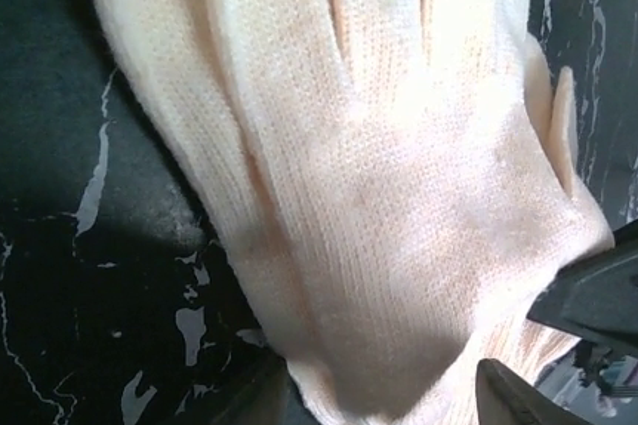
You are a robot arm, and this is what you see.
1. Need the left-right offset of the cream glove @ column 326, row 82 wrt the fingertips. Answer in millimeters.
11 mm left or so.
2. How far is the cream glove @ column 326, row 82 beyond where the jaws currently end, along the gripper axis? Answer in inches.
Approx. 1.0 in.
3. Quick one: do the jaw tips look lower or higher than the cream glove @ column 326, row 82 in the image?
In the image, the jaw tips appear lower than the cream glove @ column 326, row 82.
